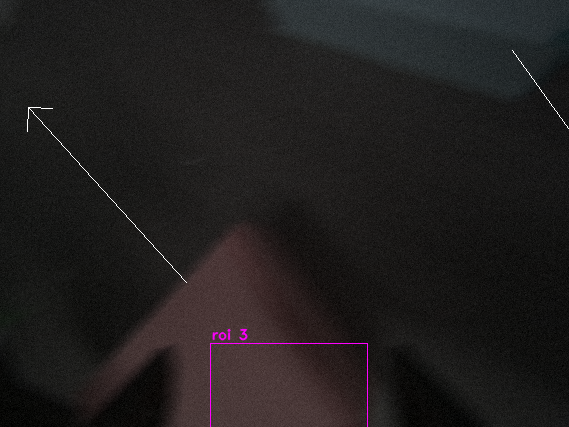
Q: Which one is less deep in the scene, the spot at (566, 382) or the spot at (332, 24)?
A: spot at (566, 382)
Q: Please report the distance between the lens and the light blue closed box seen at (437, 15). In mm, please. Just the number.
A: 113
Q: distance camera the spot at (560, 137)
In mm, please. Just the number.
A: 125
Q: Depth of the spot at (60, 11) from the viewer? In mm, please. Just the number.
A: 308
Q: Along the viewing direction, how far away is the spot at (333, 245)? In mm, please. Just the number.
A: 163
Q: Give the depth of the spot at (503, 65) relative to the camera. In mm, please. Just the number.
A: 117
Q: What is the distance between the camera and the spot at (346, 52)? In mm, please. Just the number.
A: 169
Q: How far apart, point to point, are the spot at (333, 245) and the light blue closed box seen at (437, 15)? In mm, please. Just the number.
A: 115
